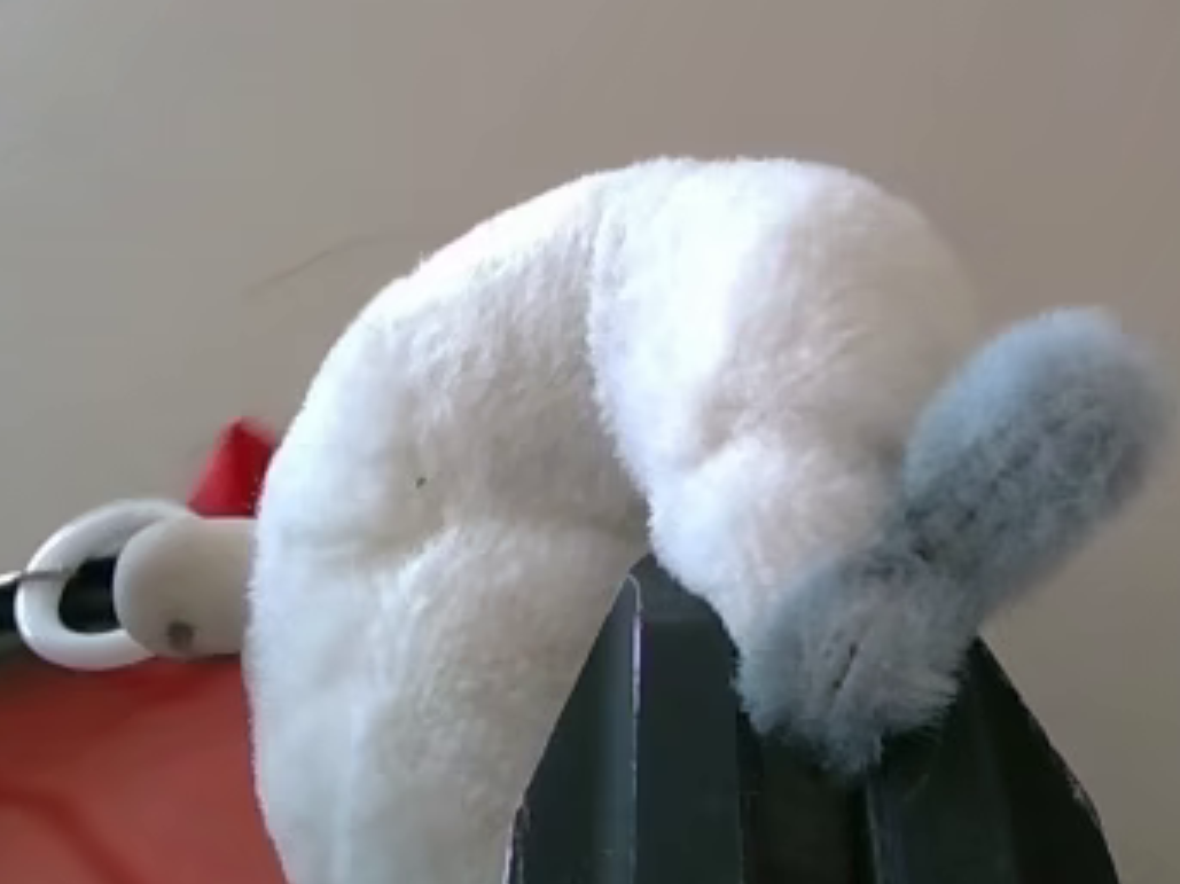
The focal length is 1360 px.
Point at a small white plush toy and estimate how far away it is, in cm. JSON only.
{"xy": [724, 362], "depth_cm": 10.5}
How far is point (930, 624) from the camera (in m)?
0.093
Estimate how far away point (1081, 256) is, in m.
0.202
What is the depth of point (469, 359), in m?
0.122
